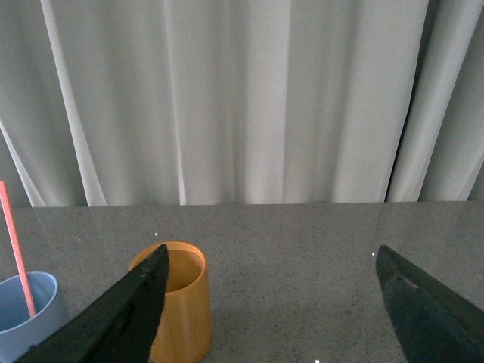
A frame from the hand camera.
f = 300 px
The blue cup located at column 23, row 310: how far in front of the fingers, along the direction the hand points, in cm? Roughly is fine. ~15 centimetres
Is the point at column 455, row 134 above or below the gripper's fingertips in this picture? Above
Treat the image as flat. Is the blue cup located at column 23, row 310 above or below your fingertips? Below
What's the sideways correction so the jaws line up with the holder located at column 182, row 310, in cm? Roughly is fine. Left 7 centimetres
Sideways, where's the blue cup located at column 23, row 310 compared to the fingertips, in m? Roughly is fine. Left 0.26 metres
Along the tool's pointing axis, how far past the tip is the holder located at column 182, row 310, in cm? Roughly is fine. ~12 centimetres
